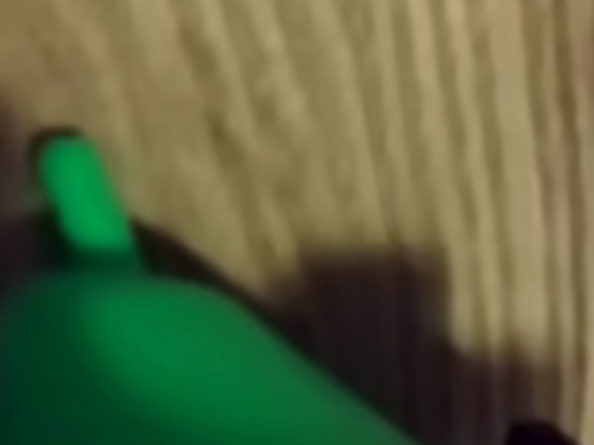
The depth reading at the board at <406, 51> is 14 centimeters.
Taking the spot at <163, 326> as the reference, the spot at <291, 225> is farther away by 3 centimeters.
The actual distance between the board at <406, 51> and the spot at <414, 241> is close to 3 centimeters.
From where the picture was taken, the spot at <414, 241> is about 14 centimeters away.
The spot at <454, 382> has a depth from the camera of 15 centimeters.
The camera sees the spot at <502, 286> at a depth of 15 centimeters.
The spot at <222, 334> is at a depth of 11 centimeters.
